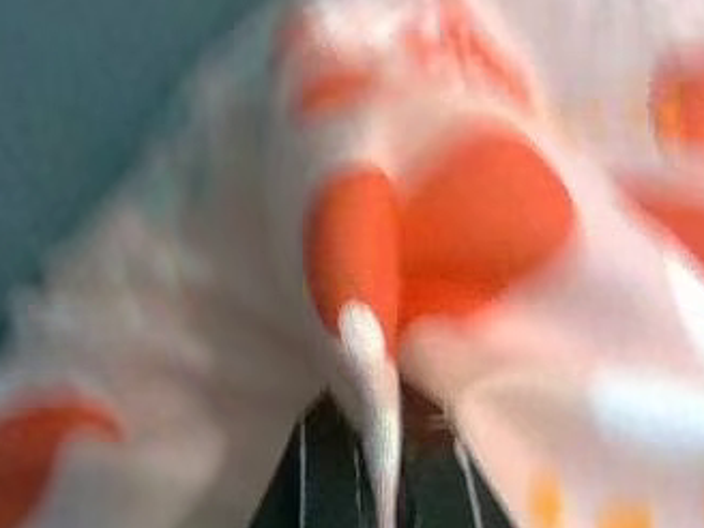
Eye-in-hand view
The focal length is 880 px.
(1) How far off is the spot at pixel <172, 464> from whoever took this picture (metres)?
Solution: ~0.119 metres
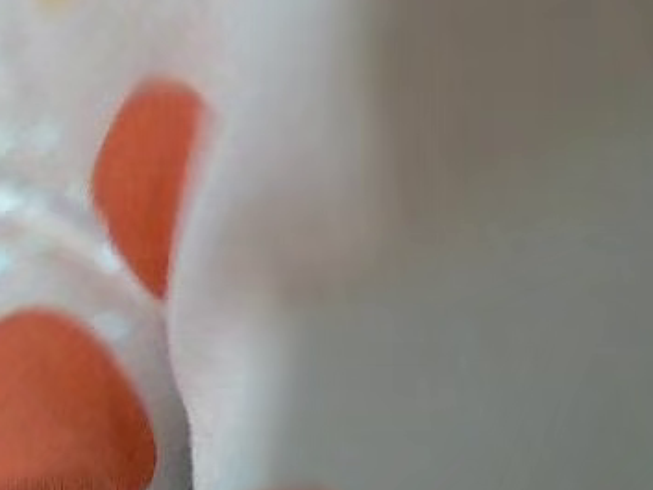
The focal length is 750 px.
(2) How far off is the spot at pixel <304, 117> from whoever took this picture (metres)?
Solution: ~0.073 metres
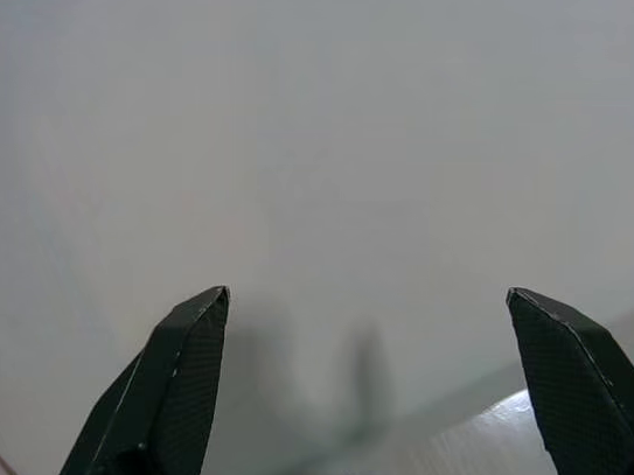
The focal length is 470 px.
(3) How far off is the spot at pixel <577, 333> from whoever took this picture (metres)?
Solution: ~0.080 metres
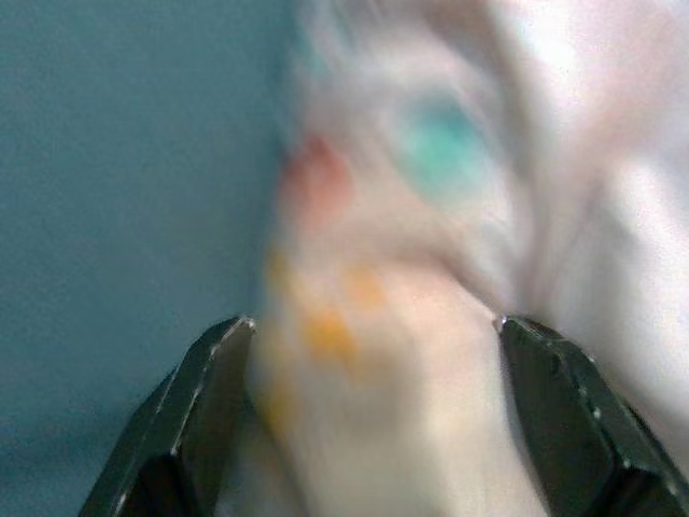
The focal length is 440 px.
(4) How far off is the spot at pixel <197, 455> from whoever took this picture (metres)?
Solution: ~0.073 metres
